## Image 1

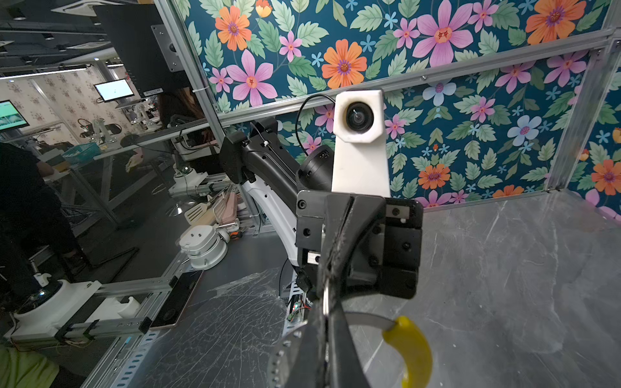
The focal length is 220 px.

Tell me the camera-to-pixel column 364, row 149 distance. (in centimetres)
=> About 18.3 centimeters
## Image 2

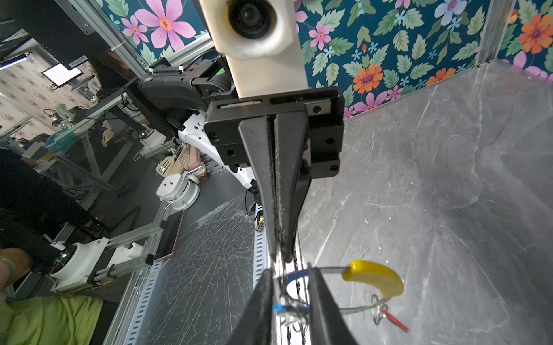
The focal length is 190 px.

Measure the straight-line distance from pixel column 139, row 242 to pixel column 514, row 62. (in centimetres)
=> About 137.7 centimeters
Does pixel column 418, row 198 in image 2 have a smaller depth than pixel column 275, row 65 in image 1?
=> Yes
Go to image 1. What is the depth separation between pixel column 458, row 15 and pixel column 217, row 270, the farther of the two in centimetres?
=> About 15.5 centimeters
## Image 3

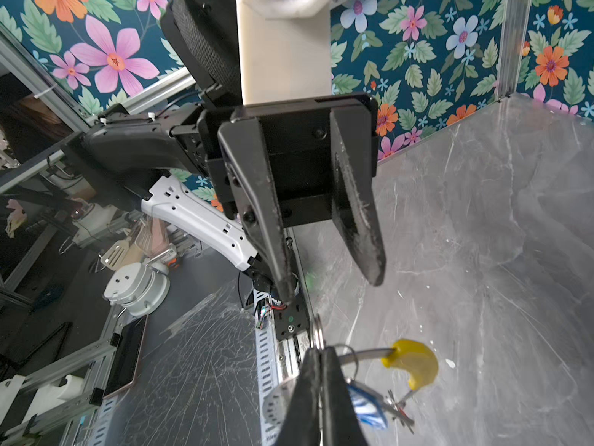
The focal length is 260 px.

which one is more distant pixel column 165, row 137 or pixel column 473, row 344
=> Pixel column 473, row 344
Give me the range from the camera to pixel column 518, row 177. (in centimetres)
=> About 50.5 centimeters
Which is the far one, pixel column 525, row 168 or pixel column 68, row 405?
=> Pixel column 68, row 405
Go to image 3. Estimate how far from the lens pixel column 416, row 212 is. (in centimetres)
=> About 56.3 centimeters
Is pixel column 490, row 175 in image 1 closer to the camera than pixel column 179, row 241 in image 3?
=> Yes
